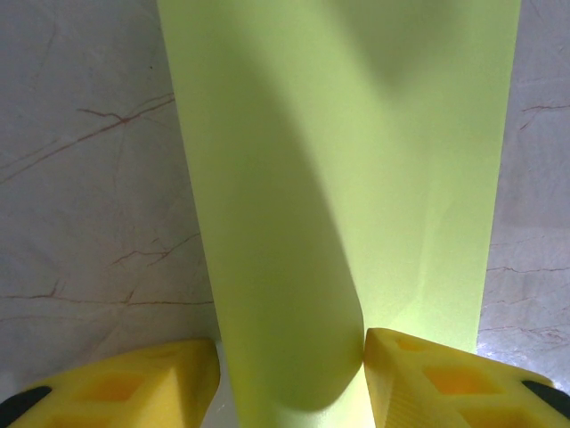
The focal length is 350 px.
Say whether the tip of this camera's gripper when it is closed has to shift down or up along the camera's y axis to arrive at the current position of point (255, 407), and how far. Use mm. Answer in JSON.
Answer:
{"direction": "down", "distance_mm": 18}

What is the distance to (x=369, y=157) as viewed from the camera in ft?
0.276

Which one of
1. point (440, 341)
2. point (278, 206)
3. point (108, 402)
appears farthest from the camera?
point (440, 341)

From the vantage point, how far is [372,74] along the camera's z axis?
0.078 m

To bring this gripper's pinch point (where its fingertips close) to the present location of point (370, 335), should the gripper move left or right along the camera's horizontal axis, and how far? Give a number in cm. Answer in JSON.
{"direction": "right", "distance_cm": 2.2}

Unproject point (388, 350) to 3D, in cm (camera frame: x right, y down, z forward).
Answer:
(2.4, 3.0, 7.6)

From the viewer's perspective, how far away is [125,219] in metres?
0.072

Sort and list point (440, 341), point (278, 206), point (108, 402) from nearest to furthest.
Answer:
1. point (108, 402)
2. point (278, 206)
3. point (440, 341)

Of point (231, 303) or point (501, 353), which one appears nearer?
point (231, 303)

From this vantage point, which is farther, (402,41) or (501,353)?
(501,353)

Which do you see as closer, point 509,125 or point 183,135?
point 183,135

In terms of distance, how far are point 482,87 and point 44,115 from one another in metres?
0.099

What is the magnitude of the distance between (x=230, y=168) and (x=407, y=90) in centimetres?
4.6

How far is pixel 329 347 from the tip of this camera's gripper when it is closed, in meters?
0.014

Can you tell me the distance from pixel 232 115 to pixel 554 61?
0.090 meters

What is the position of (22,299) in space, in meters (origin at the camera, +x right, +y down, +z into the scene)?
(-0.053, 0.017, 0.071)

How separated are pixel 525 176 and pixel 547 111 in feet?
0.062

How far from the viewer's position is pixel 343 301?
0.309ft

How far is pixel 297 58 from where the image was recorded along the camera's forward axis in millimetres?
72

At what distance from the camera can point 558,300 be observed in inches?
5.15

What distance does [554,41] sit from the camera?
3.61 inches

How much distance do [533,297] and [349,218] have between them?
0.290 ft

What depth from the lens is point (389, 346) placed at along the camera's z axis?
7.8 centimetres

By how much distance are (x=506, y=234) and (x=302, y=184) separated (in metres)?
0.074

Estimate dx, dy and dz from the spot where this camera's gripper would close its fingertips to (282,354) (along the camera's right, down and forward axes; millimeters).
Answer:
(0, 2, 0)

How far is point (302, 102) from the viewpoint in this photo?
75mm

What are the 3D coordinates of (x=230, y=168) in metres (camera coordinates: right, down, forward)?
(-0.011, -0.010, 0.075)
